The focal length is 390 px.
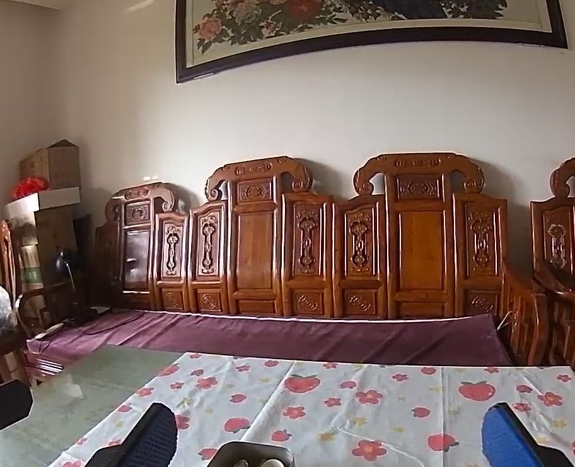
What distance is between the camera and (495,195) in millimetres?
1394

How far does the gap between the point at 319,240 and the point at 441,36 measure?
1015 mm

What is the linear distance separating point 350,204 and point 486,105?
70.5 cm

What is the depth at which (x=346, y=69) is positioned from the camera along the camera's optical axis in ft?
5.12

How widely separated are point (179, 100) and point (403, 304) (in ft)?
4.78

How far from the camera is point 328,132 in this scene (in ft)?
5.32

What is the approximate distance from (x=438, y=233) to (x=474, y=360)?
22.34 inches

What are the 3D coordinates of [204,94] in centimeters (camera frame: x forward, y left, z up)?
(181.3, 41.5, 69.4)

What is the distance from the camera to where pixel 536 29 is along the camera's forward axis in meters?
1.21

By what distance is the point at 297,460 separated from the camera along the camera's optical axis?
54.9cm

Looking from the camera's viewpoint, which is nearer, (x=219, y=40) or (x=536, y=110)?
(x=536, y=110)

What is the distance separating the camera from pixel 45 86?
2251 mm

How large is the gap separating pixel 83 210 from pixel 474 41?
7.480 ft

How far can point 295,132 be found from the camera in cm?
167.7

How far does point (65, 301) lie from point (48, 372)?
16.88 inches

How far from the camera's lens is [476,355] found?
1023mm

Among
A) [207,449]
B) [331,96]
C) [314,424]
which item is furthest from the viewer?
[331,96]

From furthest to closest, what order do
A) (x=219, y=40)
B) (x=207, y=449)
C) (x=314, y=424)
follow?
1. (x=219, y=40)
2. (x=314, y=424)
3. (x=207, y=449)

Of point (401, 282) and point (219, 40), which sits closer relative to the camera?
point (401, 282)

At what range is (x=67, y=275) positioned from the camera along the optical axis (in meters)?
1.84

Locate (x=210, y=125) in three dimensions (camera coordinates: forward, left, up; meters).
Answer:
(1.822, 0.378, 0.531)

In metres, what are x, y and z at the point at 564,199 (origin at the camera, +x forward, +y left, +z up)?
(1.239, -1.066, 0.182)

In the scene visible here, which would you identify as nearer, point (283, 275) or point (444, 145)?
point (444, 145)
